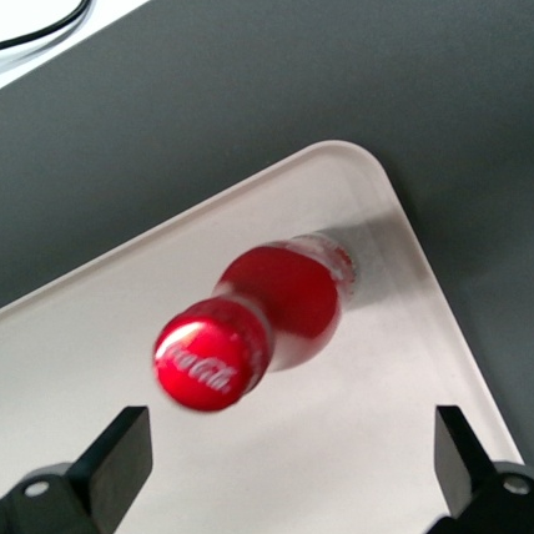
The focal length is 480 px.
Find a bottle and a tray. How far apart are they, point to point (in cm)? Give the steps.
Bottle: pixel (275, 336), depth ≈ 15.0 cm
Tray: pixel (318, 461), depth ≈ 30.5 cm
Offset across the image ≈ 10.8 cm
Depth offset = 30.5 − 15.0 = 15.5 cm
Distance = √(offset across the image² + depth offset²) = √(10.8² + 15.5²) = 18.9 cm
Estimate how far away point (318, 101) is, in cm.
28.9
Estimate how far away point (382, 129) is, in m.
0.286
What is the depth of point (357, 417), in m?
0.300
